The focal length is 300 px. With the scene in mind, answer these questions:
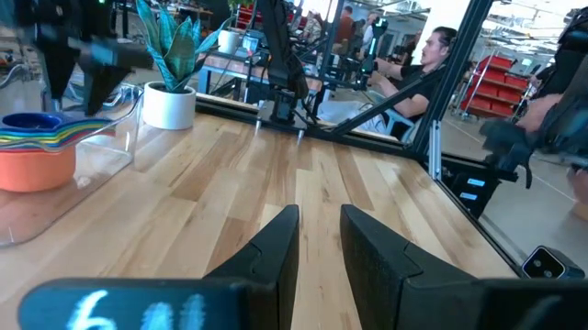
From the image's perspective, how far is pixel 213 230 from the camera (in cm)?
35.2

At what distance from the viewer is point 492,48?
3.975 m

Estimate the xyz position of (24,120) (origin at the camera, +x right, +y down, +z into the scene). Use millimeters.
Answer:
(-310, -54, 336)

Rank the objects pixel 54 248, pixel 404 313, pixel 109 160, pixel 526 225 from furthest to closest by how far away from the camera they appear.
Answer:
1. pixel 526 225
2. pixel 109 160
3. pixel 54 248
4. pixel 404 313

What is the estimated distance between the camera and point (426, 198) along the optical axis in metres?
0.574

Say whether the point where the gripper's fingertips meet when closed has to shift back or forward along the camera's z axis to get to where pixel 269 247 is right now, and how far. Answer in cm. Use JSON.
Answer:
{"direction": "back", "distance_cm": 3.8}

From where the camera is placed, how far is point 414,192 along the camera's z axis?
58.9 cm

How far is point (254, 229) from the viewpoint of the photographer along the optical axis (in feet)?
1.216

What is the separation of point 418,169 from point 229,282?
29.73 inches

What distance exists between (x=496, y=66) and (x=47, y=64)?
4.906 m

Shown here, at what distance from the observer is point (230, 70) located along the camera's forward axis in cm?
174.0

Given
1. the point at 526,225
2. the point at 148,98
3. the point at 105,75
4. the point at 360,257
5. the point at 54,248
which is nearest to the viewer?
the point at 360,257

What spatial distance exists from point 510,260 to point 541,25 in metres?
4.730

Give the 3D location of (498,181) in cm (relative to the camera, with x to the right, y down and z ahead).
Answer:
(55.2, 3.7, 80.4)

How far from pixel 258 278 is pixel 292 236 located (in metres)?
0.022

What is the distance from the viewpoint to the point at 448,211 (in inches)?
21.43

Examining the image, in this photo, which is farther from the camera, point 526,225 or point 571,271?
point 526,225

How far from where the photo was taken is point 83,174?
1.287 ft

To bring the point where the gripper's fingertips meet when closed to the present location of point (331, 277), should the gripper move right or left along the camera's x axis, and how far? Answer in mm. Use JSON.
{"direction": "right", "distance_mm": 29}

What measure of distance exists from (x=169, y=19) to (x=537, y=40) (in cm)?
485.9

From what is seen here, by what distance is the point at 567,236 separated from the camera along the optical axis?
2652mm

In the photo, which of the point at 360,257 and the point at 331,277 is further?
the point at 331,277

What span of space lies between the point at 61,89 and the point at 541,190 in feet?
15.393

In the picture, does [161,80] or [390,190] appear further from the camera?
[161,80]

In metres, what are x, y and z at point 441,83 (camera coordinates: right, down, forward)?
(0.345, -0.199, 0.702)

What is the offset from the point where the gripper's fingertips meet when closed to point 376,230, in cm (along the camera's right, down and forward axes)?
(1.2, -0.1, -2.7)

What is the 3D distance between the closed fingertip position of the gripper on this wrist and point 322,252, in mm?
266
